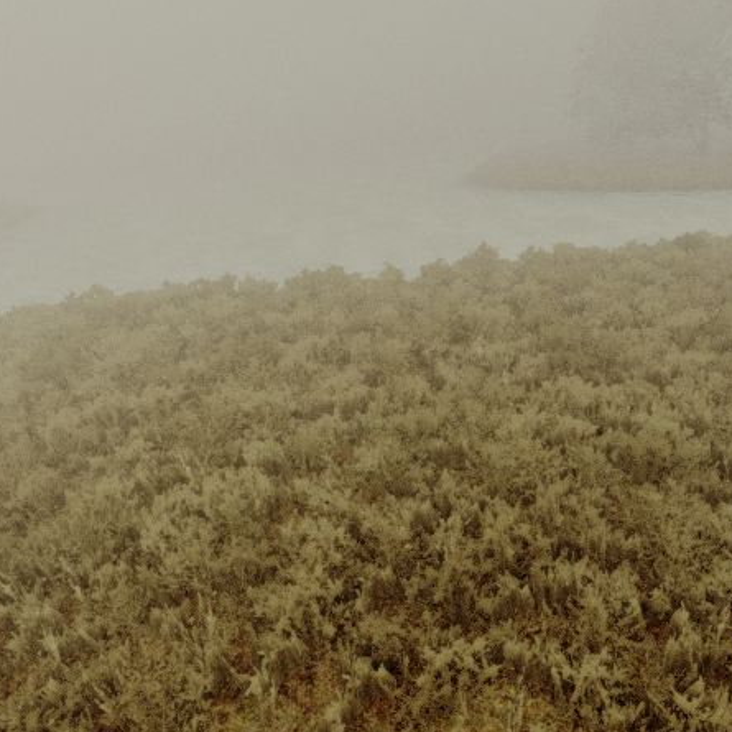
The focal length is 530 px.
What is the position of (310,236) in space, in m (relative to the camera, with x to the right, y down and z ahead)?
(-2.17, -5.24, 21.93)

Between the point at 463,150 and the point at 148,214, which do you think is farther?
the point at 463,150

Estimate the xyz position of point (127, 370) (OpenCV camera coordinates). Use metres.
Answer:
(-3.57, 0.09, 8.31)

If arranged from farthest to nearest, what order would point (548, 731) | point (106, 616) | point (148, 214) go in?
point (148, 214)
point (106, 616)
point (548, 731)

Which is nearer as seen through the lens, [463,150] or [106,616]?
[106,616]

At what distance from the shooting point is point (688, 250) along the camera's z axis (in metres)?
12.2

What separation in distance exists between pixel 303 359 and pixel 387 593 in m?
4.16

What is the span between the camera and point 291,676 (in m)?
3.76

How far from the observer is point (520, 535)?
441 cm

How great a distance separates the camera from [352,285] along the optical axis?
456 inches

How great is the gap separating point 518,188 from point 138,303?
23211 mm

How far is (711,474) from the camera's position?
492 cm

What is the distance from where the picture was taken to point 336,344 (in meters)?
8.67

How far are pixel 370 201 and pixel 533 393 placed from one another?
24926 mm

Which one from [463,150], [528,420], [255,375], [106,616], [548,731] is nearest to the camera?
[548,731]

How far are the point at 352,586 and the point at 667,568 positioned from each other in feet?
8.18

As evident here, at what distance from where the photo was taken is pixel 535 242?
1742 centimetres

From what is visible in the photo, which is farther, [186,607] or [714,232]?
[714,232]

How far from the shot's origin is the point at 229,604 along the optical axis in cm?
434

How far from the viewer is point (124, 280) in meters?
17.2
